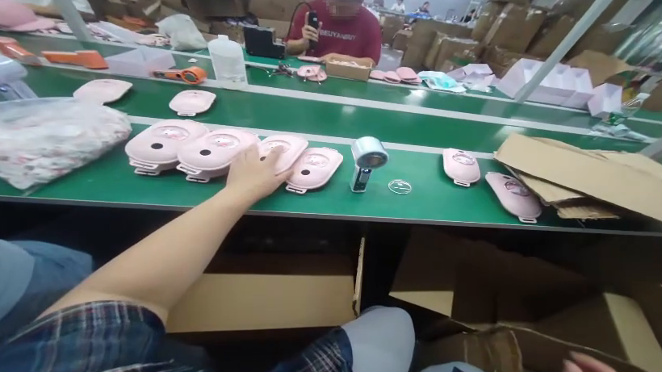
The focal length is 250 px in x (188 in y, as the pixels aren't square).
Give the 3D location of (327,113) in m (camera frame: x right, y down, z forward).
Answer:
(-0.017, -0.572, 1.515)

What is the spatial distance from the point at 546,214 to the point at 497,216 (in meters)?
0.129

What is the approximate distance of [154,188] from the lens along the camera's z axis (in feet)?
1.666

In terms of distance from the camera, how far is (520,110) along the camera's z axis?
1297mm

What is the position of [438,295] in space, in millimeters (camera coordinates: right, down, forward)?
(317, 425, 709)

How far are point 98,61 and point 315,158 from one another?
0.870 m

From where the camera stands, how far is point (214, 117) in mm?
799

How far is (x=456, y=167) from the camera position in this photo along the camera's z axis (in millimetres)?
587

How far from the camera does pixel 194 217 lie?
340 mm

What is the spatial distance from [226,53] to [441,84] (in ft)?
3.350

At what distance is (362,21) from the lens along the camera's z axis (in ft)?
4.439

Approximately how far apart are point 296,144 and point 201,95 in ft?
1.404

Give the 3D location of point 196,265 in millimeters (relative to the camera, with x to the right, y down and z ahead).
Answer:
(-162, 128, 331)

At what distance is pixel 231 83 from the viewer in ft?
2.848

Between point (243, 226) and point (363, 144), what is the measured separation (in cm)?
53.1

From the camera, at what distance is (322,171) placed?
525 mm

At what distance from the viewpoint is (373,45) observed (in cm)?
145.6
